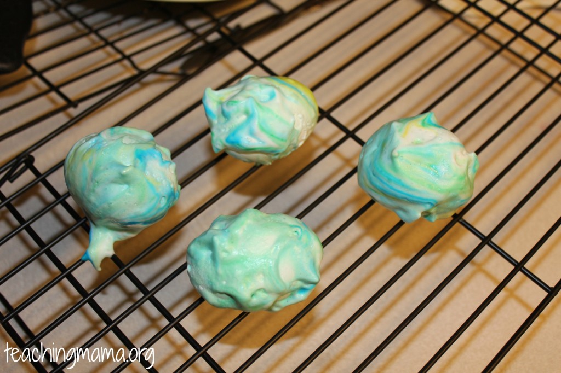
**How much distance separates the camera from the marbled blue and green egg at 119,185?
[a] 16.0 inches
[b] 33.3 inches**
[a] 16.0 inches

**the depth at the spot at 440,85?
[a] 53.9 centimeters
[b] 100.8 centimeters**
[a] 53.9 centimeters

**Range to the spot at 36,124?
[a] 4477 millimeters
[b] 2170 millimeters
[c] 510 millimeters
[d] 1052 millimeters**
[c] 510 millimeters

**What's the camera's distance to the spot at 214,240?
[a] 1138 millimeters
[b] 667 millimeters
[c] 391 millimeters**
[c] 391 millimeters

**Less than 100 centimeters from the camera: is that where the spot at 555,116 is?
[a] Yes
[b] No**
[a] Yes

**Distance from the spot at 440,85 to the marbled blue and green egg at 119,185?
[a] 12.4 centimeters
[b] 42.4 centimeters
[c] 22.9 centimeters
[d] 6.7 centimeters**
[c] 22.9 centimeters

